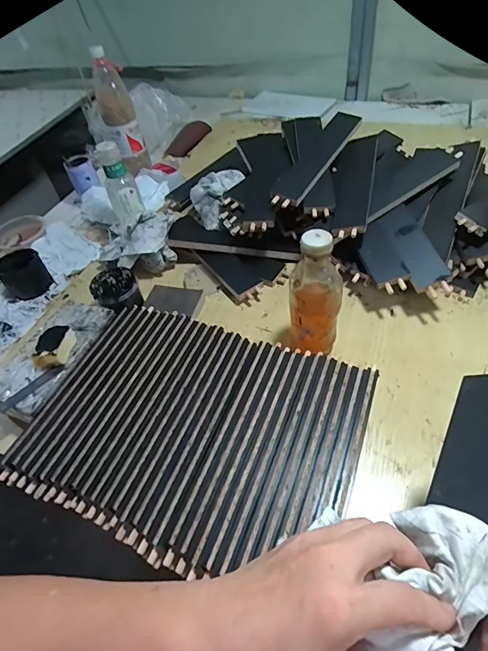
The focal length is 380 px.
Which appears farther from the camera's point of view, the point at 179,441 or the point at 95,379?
the point at 95,379

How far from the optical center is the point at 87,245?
0.892 metres

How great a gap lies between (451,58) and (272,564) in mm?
1557

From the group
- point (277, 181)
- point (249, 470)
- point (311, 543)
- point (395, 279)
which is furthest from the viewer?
point (277, 181)

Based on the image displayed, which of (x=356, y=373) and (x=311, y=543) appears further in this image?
(x=356, y=373)

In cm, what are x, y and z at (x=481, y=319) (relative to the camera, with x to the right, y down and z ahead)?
(39.0, -1.0, 63.0)

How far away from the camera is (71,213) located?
0.997 meters

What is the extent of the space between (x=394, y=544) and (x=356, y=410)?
0.850 feet

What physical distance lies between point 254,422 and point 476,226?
1.604 feet

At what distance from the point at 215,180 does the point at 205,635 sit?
81.5 cm

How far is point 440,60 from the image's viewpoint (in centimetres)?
122.0

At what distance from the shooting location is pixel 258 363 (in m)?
0.547

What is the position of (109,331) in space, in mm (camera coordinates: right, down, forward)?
(-213, 10, 609)

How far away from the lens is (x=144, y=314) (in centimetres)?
64.2

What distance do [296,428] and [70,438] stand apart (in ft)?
0.945

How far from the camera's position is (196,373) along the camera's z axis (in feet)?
1.793

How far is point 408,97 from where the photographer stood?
1.280 m

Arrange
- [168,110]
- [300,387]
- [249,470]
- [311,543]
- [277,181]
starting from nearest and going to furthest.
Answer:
[311,543] → [249,470] → [300,387] → [277,181] → [168,110]

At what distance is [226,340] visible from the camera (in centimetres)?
58.1

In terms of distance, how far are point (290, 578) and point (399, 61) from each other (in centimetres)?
149.7

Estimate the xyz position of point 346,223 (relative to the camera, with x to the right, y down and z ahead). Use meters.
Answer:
(0.174, -0.174, 0.651)

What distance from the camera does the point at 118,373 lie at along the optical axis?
1.819ft

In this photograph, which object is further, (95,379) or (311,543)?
(95,379)
